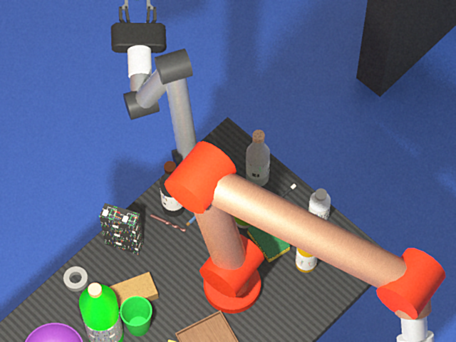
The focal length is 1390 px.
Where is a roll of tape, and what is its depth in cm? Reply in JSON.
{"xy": [71, 273], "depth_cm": 351.8}
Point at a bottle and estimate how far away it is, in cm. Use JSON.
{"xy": [101, 314], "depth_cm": 322.3}
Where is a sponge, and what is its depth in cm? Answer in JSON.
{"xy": [268, 243], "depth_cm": 354.0}
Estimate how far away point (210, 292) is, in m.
3.470
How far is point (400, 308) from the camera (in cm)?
312.4
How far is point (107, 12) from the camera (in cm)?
494.7
